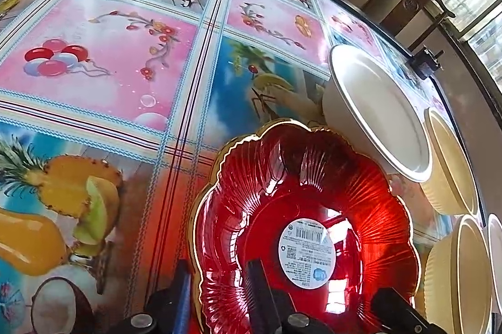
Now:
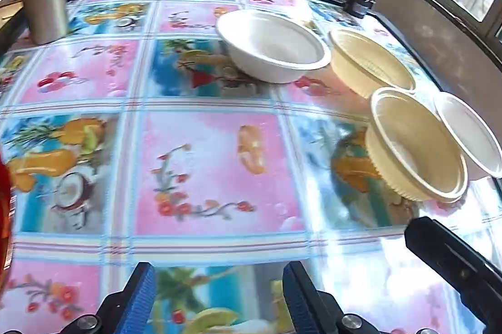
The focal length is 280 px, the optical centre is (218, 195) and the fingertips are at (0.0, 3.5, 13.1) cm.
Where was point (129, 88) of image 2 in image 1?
[176, 115]
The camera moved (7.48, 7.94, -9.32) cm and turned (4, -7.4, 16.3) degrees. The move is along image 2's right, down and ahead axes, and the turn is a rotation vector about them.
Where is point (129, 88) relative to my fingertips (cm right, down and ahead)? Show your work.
In image 1: (176, 115)
Lens distortion: too large to triangulate
Depth by eye ≈ 26.1 cm
Right of the camera ≈ -9.0 cm
Down from the camera ≈ -10.9 cm
Offset = (right, down, depth) - fingertips = (-9.0, -10.9, 26.1) - (0.0, 3.5, 13.1) = (-9.0, -14.4, 13.0) cm
Is that point where the fingertips would close? no
